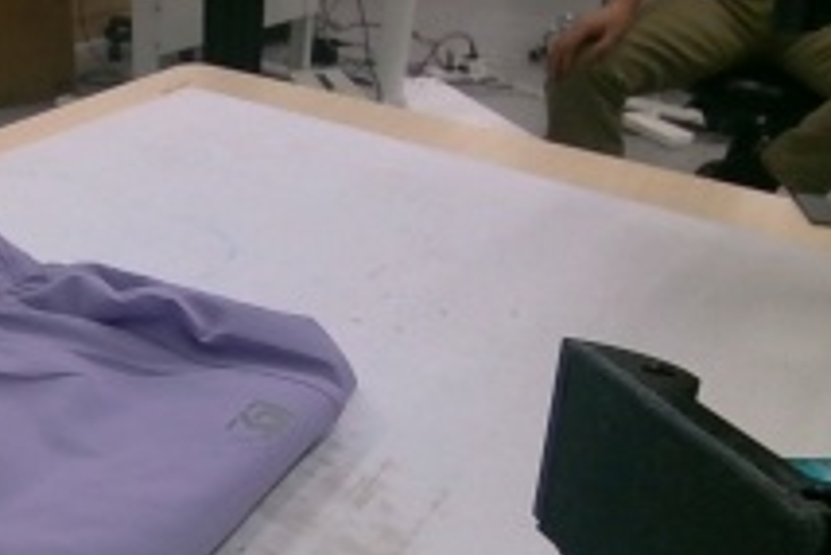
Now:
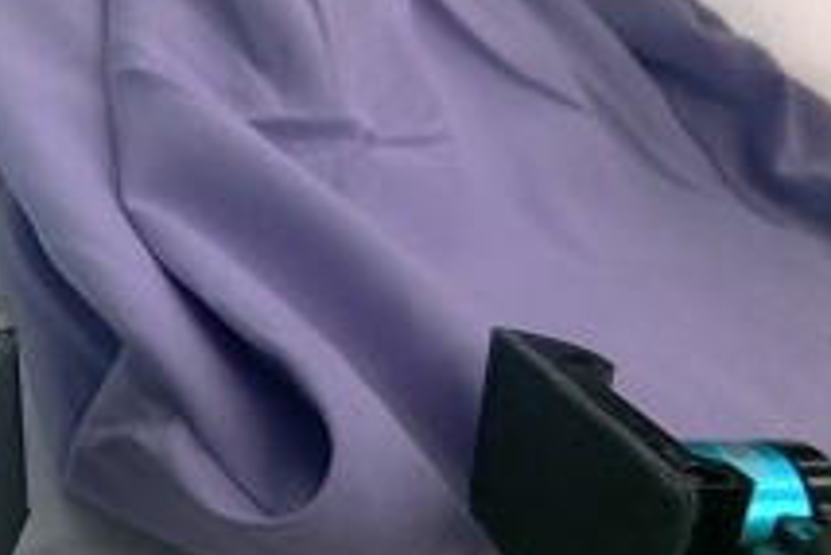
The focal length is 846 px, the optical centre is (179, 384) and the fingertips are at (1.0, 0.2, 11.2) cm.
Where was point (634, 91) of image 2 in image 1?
[111, 341]
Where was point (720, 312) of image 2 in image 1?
[173, 445]
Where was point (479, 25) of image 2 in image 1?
out of view
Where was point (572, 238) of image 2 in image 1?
[84, 449]
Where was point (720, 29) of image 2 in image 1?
[130, 289]
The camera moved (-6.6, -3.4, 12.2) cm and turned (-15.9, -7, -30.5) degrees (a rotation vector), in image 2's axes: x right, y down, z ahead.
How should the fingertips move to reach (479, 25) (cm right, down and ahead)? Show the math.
Same point in image 1: out of view, so can't triangulate
Estimated depth ≈ 18.0 cm
Right of the camera = (x - centre x) · depth / focal length = (479 - 179) · 18.0 / 846 = 6.4 cm
Down from the camera = (y - centre y) · depth / focal length = (25 - 384) · 18.0 / 846 = -7.6 cm
From the fingertips = (right, down, depth) - fingertips = (6.4, -7.6, 18.0) - (1.0, 0.2, 11.2) = (5.4, -7.8, 6.8) cm
Is that point where the fingertips would close? no
